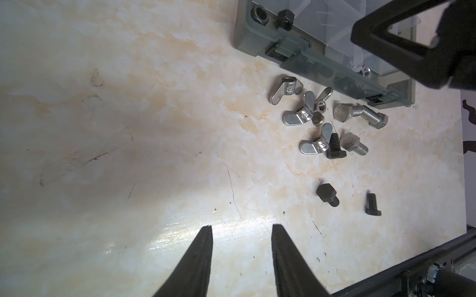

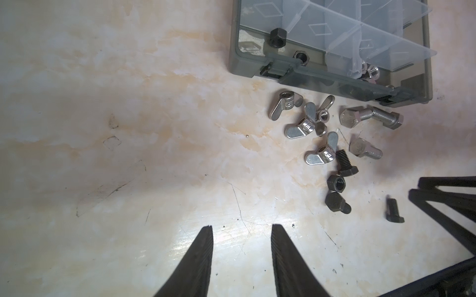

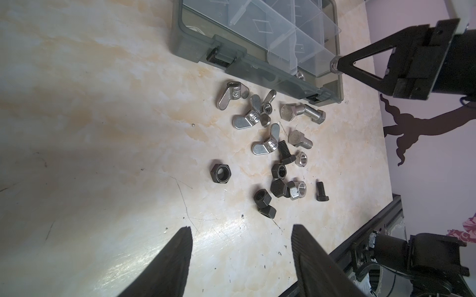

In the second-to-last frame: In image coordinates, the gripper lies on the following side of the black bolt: left.
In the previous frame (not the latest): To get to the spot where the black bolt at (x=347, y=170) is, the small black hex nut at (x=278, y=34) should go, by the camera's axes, 9.7 cm to the right, 15.9 cm down and 1.9 cm forward.
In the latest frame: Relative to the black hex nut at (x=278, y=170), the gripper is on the left.
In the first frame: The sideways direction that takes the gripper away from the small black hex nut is left.
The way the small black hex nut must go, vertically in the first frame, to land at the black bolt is down.
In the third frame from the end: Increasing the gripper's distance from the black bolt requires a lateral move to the left.
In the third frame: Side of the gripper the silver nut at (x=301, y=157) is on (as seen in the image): right
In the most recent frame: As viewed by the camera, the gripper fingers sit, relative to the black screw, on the left.
